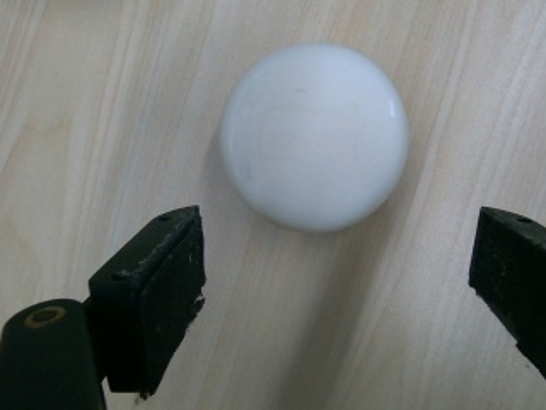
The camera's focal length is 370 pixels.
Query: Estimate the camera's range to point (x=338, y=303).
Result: 15.5 centimeters.
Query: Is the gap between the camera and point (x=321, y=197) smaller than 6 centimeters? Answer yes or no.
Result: No.
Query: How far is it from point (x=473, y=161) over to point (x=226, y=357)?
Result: 13.4 centimeters.
